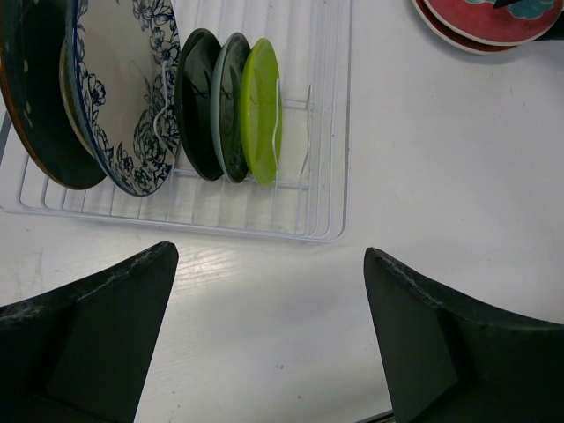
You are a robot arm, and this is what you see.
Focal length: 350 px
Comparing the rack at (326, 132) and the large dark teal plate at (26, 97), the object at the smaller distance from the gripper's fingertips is the large dark teal plate.
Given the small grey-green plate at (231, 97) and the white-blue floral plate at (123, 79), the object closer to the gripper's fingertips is the small grey-green plate.
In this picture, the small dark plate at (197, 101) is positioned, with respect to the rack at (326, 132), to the left.
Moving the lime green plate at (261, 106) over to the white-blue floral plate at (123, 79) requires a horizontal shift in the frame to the left.
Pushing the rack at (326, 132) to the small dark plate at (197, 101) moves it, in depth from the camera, closer
